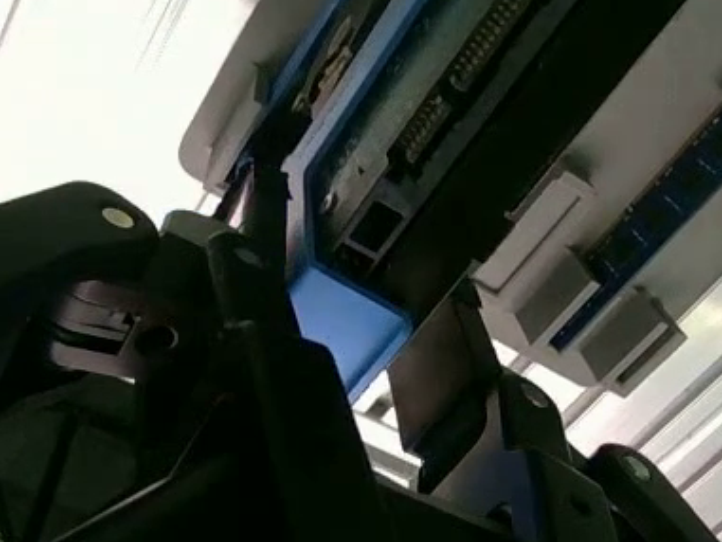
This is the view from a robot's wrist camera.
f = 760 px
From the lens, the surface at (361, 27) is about 186 mm away.
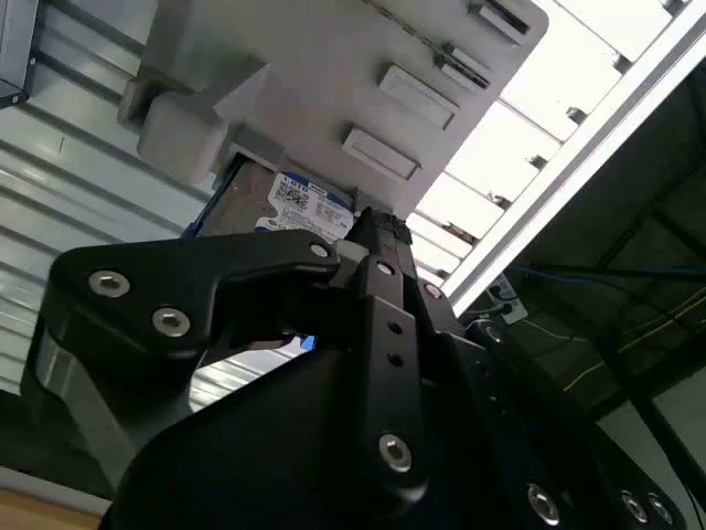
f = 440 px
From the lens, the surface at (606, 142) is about 317 mm away.
